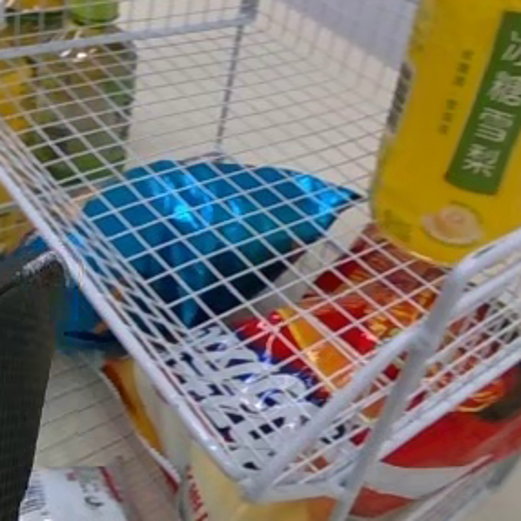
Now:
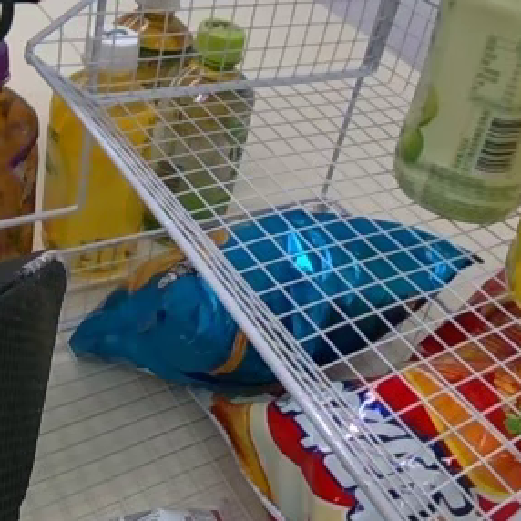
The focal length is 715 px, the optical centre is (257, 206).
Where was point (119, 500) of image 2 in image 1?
hidden
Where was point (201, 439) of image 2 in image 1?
[98, 401]
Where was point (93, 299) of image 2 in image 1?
out of view
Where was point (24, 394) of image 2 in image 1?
on the gripper
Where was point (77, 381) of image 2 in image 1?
out of view
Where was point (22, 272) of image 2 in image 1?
on the gripper
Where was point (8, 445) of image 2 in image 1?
on the gripper
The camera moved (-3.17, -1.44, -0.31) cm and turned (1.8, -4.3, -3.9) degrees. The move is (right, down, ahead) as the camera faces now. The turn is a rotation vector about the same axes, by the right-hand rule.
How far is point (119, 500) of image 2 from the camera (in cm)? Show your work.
Same point in image 1: hidden, so can't triangulate
Depth: about 32.1 cm
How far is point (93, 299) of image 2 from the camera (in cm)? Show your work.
Same point in image 1: out of view, so can't triangulate
Depth: about 42.1 cm
